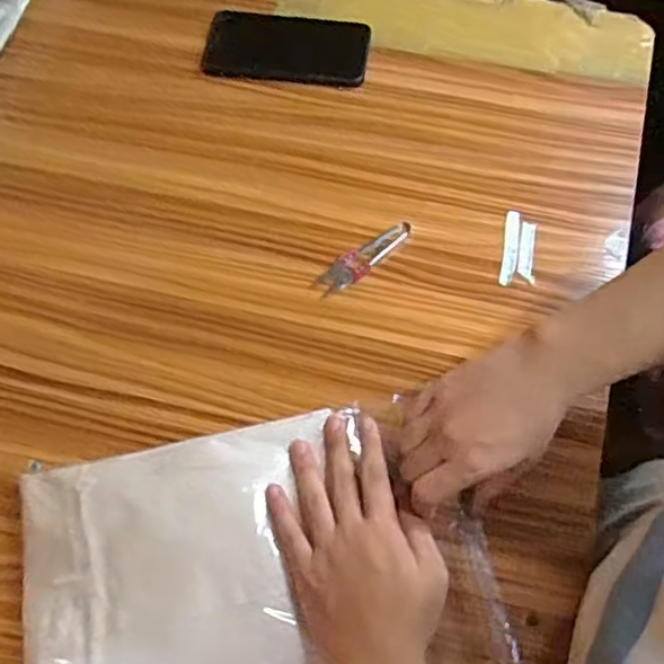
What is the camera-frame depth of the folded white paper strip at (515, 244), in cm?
66.8
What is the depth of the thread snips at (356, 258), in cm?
66.4
